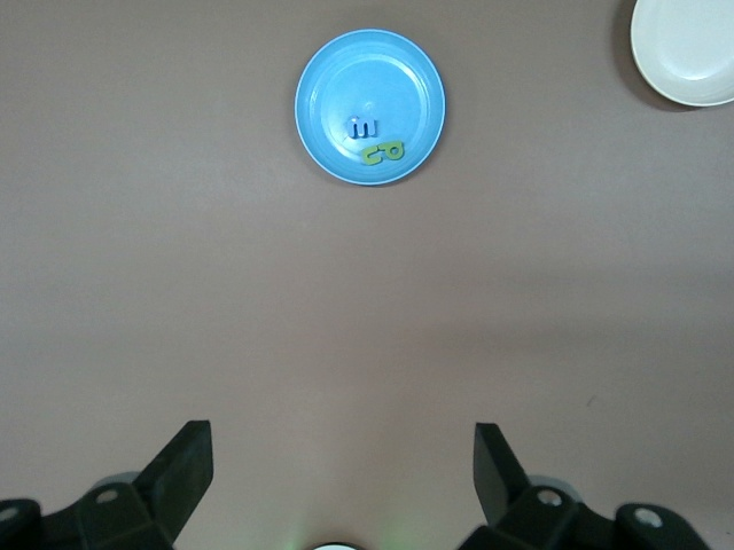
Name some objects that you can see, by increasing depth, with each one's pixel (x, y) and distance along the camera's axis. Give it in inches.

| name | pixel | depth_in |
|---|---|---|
| white plate | [684, 49] | 22.8 |
| blue plate | [369, 104] | 23.8 |

